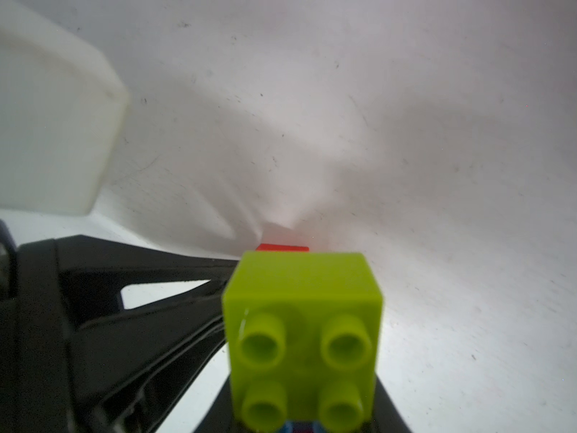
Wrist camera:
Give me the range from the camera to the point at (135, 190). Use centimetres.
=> 15.6 centimetres.
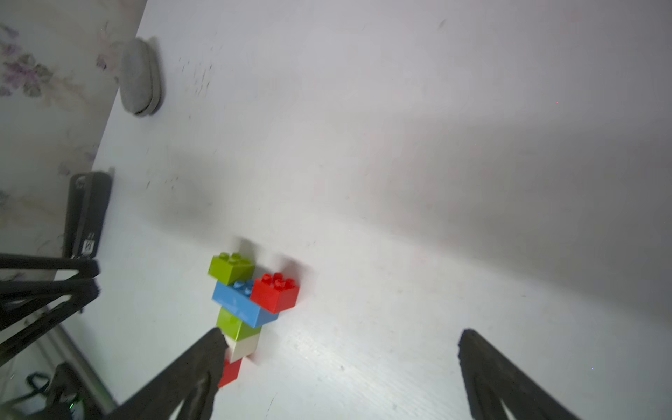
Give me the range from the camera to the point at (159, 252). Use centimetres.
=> 33.2 centimetres.
